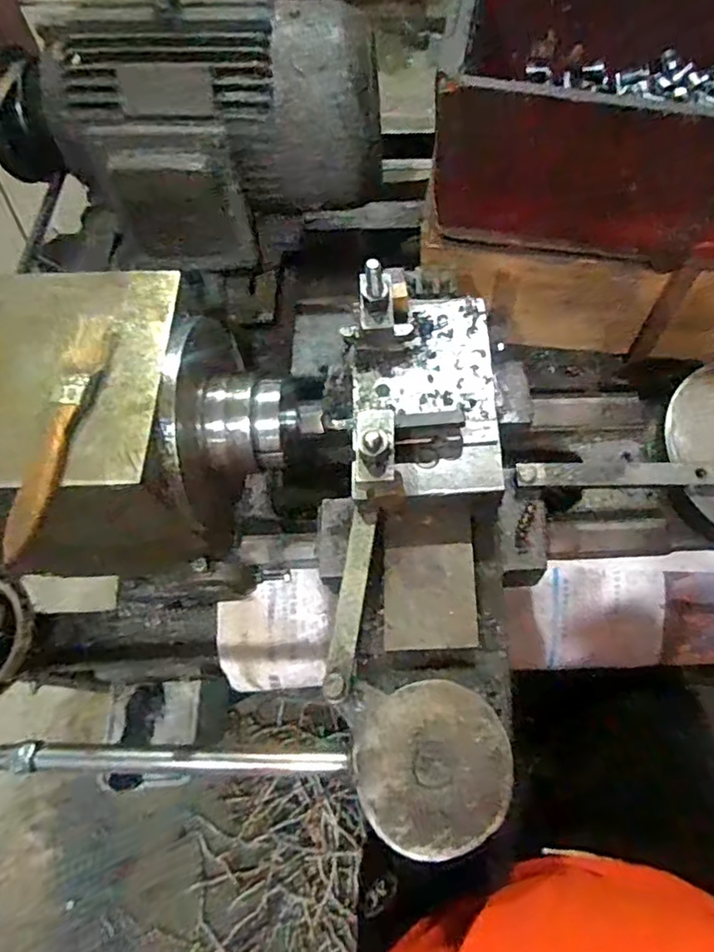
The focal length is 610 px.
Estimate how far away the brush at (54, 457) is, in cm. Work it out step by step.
Edge pixels: (100, 322), (9, 571)
Physical size parallel to the image plane ~ 15.0 cm
Size in the image = sqrt((100 - 9)**2 + (571 - 322)**2) = 265 px
Depth = focal length * physical size / size in the image = 610 * 15.0 / 265 = 34.5 cm
